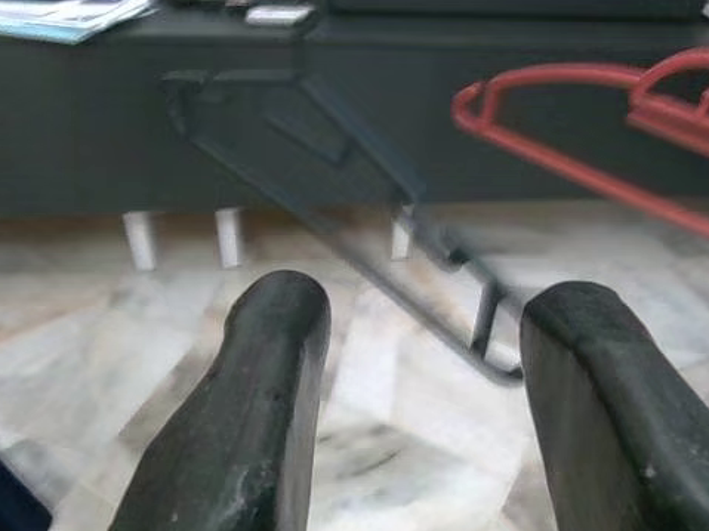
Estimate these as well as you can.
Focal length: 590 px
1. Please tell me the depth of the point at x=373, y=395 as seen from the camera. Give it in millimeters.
1054 mm
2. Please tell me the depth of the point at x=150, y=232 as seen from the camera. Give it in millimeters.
1252 mm
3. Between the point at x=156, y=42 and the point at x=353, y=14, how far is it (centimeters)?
34.5 cm
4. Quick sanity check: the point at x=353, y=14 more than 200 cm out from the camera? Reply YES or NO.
NO
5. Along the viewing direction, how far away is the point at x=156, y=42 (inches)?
37.1 in
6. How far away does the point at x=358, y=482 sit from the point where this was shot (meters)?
0.918 m
